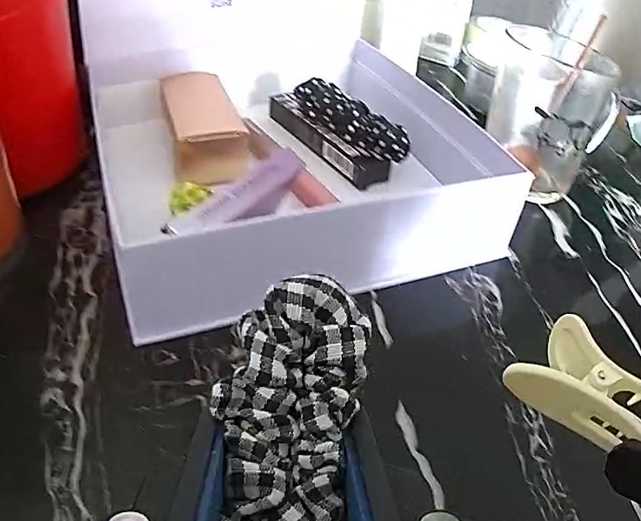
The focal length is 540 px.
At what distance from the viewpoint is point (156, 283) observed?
0.725ft

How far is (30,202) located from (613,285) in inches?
15.04

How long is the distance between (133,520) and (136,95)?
36.2cm

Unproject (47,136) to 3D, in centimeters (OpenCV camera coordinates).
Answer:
(-17.0, -8.0, 29.8)

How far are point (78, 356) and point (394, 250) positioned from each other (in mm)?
164

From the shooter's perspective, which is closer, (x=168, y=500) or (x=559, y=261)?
(x=168, y=500)

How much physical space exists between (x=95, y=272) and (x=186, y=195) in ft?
0.216

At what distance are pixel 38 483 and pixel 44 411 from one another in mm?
35

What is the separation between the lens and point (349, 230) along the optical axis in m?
0.248

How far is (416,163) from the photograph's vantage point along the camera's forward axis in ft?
1.240

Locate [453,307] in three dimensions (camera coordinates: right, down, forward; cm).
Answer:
(7.1, 2.4, 27.8)

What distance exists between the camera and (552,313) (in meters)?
0.282

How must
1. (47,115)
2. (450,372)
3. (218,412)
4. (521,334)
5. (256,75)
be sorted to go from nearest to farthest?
1. (218,412)
2. (450,372)
3. (521,334)
4. (47,115)
5. (256,75)

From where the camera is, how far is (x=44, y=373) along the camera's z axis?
0.719 ft

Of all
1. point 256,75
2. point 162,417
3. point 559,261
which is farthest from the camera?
point 256,75

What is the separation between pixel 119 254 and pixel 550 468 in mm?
207

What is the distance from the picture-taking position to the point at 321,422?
10.7 cm

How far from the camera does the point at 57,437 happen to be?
19.6 centimetres

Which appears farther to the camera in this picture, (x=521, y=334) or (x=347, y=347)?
(x=521, y=334)

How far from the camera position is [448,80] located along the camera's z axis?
0.525 meters

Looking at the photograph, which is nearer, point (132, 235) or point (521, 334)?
point (521, 334)

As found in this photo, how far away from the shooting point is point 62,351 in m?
0.229

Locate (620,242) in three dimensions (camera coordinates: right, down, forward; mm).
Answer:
(218, -15, 344)
